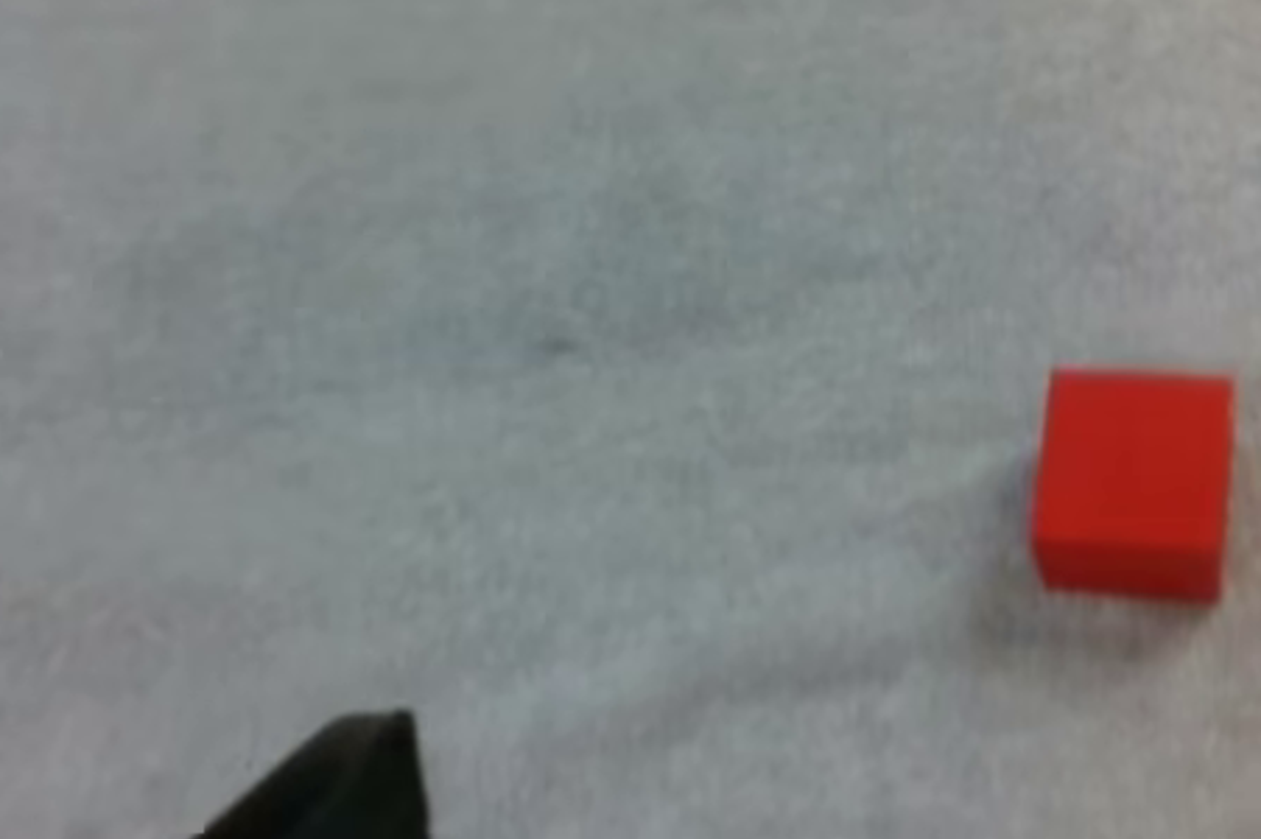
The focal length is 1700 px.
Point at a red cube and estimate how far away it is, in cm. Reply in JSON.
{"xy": [1133, 482], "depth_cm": 36.1}
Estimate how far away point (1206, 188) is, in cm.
42.1
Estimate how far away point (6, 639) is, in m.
0.450
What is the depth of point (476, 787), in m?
0.409
